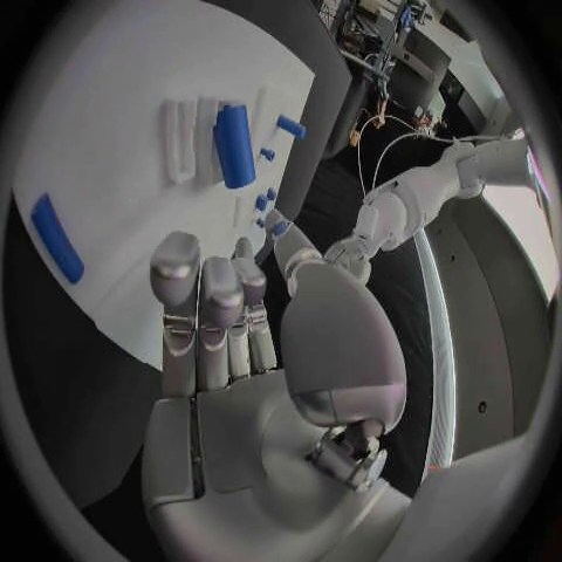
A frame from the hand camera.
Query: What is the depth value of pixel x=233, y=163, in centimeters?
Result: 12.6 cm
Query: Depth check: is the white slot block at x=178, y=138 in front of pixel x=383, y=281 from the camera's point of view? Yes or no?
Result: yes
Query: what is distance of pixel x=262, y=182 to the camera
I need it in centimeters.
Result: 26.8 cm
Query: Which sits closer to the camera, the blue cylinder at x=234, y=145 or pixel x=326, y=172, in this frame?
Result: the blue cylinder at x=234, y=145
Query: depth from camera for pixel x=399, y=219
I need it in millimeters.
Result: 265 mm
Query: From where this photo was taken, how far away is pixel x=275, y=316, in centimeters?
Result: 89.0 cm
